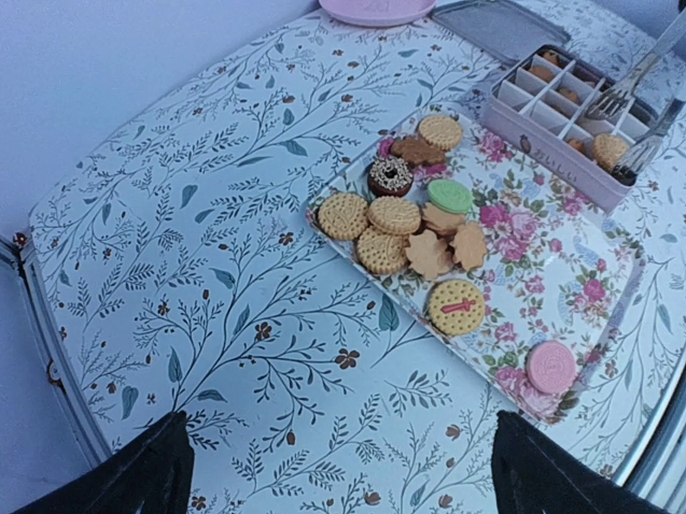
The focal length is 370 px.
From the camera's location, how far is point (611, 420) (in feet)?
0.782

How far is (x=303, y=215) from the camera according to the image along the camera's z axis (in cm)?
35.2

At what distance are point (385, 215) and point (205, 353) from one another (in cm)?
19.9

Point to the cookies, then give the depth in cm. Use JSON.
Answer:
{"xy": [394, 215], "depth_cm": 31.4}

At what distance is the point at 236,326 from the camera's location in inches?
12.21

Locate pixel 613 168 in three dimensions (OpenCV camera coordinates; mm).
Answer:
(260, -84, 280)

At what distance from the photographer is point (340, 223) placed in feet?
1.076

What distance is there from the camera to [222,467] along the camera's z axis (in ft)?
0.844

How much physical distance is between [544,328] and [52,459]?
0.486 metres

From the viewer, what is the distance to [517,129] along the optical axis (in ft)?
1.091

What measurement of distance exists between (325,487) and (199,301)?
0.198 m

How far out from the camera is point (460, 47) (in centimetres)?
45.6

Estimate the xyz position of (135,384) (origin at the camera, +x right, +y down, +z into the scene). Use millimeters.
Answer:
(-194, 120, 292)

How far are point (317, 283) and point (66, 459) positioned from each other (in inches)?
13.10

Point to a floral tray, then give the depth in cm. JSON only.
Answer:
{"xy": [559, 273], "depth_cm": 29.8}

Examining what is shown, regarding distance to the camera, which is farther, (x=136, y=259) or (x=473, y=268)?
(x=136, y=259)

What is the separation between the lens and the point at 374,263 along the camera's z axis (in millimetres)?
308

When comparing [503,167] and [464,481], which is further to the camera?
[503,167]

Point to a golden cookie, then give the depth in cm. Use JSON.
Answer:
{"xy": [607, 147], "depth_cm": 28.5}

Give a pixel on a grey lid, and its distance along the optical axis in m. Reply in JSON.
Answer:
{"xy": [500, 26], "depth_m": 0.482}

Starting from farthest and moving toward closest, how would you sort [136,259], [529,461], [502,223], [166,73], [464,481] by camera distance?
1. [166,73]
2. [136,259]
3. [502,223]
4. [464,481]
5. [529,461]
